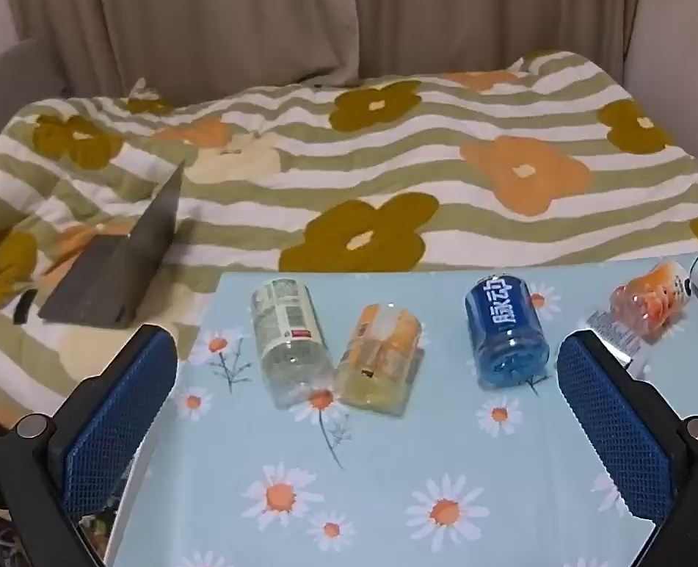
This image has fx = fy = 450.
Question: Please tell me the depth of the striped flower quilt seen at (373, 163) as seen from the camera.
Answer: 99.5 centimeters.

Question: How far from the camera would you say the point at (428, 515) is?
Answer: 32.4 centimeters.

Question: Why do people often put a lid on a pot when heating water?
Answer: A lid keeps the heat in, so the water boils sooner.

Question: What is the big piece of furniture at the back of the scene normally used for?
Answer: Sleeping

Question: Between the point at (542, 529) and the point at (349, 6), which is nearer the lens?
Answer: The point at (542, 529).

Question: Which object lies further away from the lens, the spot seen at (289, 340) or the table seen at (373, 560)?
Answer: The spot seen at (289, 340).

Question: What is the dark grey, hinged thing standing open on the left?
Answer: A laptop

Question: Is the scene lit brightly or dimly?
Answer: Dimly

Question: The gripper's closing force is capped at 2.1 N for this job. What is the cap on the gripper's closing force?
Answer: 2.1 N

